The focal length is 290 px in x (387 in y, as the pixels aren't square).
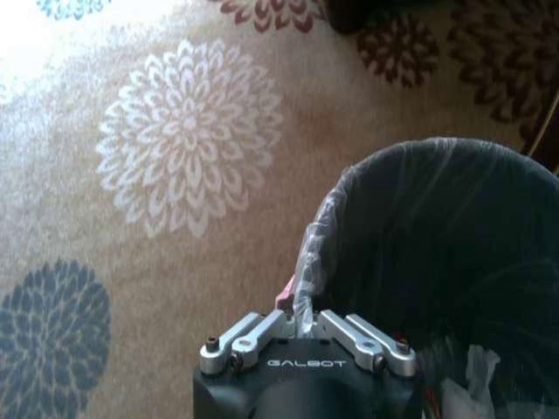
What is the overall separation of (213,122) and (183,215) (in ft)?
0.653

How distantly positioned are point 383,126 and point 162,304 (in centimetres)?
55.3

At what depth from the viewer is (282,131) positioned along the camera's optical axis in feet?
2.245

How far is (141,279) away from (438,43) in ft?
2.720

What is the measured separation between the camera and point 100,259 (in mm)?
607

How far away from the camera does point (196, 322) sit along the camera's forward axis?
547mm

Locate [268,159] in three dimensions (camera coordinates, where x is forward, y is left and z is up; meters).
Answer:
(0.661, 0.034, 0.095)

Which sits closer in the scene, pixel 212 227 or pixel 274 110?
pixel 212 227

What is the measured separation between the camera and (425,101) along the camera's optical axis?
0.662 metres

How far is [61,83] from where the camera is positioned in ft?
2.641

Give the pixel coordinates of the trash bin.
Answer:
(454, 252)

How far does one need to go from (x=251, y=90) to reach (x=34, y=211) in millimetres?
560

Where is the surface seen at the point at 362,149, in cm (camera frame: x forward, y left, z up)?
(64.2, -18.0, 10.8)

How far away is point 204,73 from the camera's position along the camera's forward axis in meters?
0.779

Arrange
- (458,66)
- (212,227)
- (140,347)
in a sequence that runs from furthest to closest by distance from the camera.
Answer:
1. (458,66)
2. (212,227)
3. (140,347)

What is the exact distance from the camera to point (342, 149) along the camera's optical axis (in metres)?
0.638

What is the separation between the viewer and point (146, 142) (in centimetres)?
71.2

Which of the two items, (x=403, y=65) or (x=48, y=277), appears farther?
(x=403, y=65)
